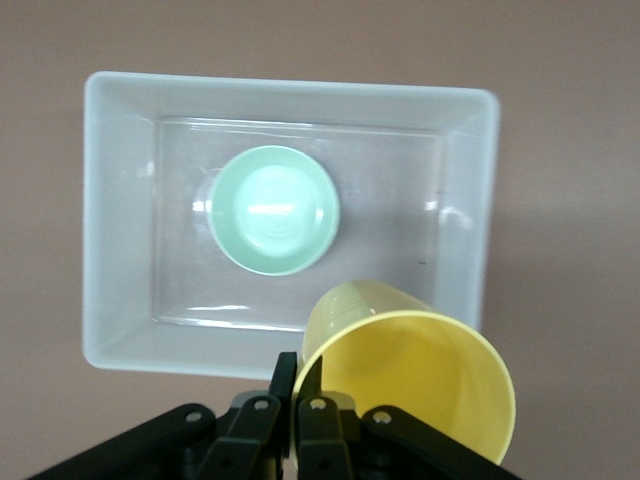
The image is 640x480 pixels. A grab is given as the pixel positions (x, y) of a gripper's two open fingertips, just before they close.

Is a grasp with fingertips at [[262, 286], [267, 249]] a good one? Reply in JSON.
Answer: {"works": true}

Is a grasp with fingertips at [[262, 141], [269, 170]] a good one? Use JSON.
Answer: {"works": false, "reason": "blocked"}

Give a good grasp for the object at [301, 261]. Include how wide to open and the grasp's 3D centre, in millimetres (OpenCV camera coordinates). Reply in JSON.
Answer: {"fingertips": [[239, 279], [250, 238]], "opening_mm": 45, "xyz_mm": [-82, 16, 406]}

